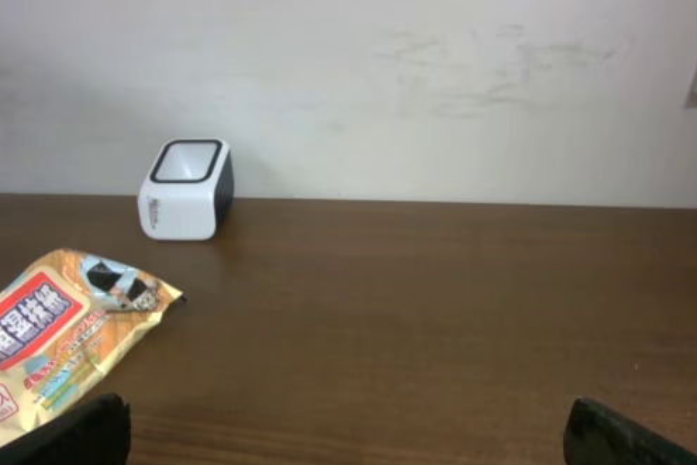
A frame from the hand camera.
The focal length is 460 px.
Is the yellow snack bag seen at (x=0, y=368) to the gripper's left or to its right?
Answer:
left
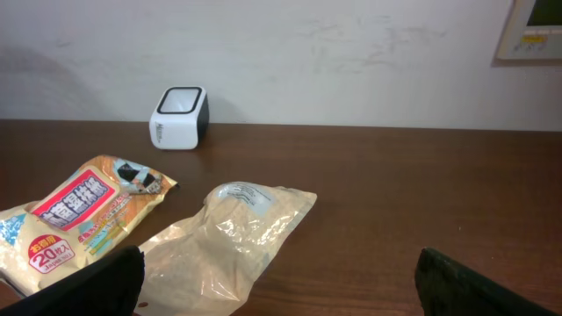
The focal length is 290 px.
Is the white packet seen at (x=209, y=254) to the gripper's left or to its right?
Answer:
left
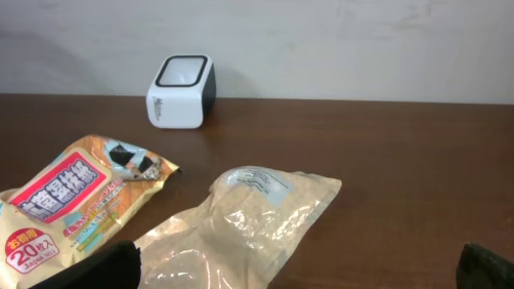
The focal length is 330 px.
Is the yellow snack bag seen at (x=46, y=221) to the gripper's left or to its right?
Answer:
left
